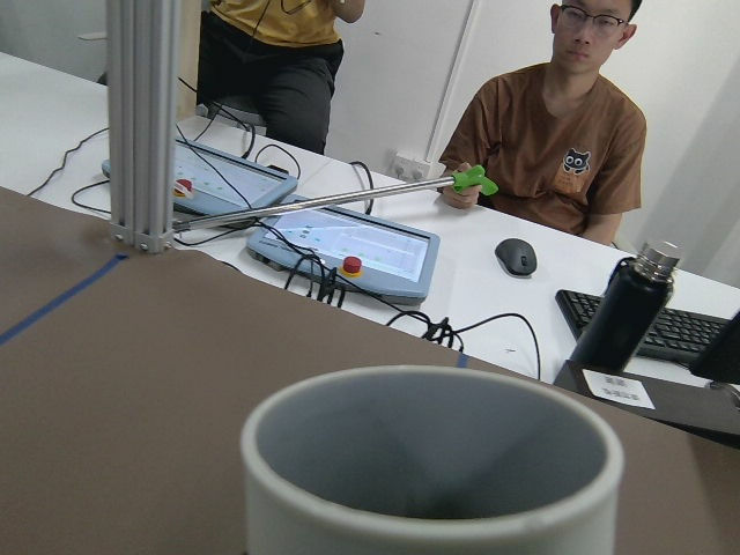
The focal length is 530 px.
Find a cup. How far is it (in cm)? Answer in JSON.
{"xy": [389, 459], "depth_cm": 15.6}
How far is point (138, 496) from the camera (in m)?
0.384
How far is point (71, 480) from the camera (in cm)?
38.3
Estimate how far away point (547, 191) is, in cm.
142.9
